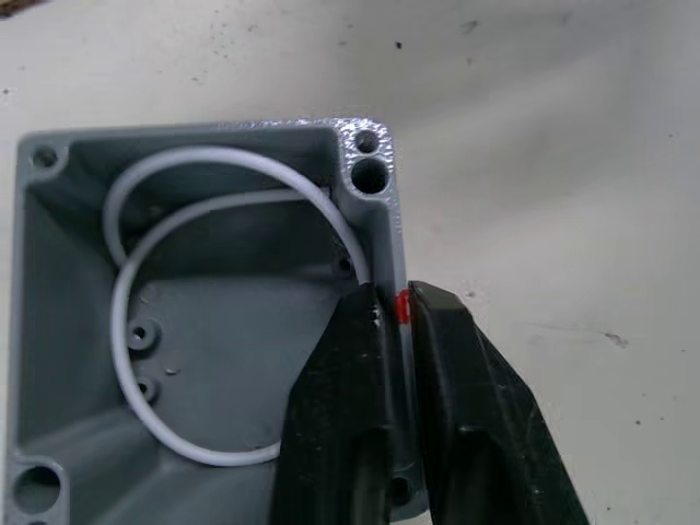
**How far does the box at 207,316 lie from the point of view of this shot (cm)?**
Approx. 10.9 centimeters

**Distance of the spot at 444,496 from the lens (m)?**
Approx. 0.064 meters

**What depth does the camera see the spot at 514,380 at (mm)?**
Approx. 65 millimeters

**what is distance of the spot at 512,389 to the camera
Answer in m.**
Approx. 0.063 meters

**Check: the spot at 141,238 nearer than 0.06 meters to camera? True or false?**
False

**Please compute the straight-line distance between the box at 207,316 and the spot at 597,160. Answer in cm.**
Approx. 11.9 centimeters

